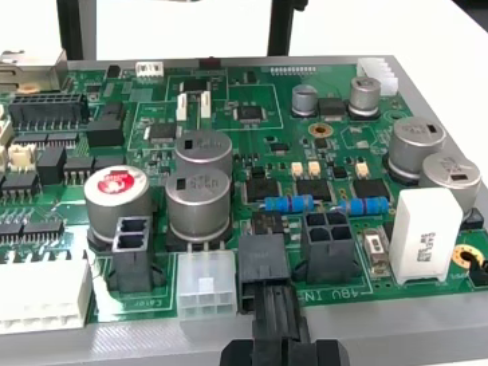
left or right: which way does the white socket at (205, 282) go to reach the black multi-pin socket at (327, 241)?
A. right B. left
A

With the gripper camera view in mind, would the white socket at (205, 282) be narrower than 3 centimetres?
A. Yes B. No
A

